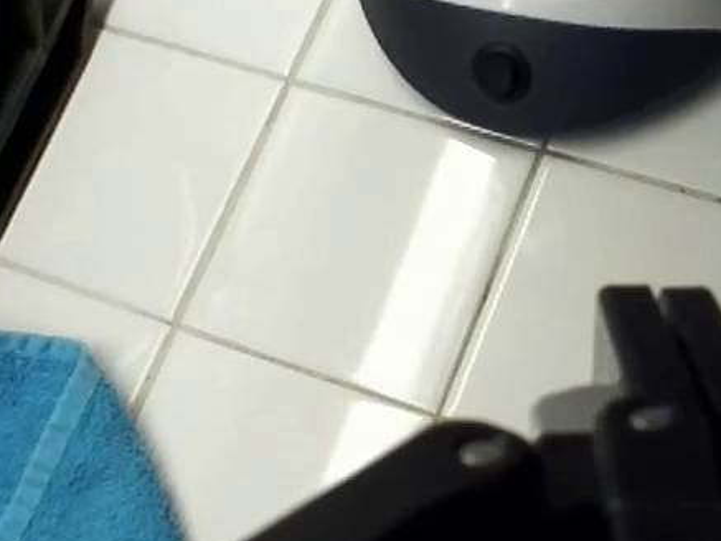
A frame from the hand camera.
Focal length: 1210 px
1. How far does the camera sit from the spot at pixel (626, 114)? Give it in centimeters.
44.7
2. How far does the camera sit from the spot at pixel (555, 296)? Give it in centimeters.
44.8
3. How far does the camera sit from the spot at pixel (249, 282)? Give it in centimeters.
48.2
4. How far does the camera sit from the spot at pixel (428, 292)? Give it in centimeters.
46.1
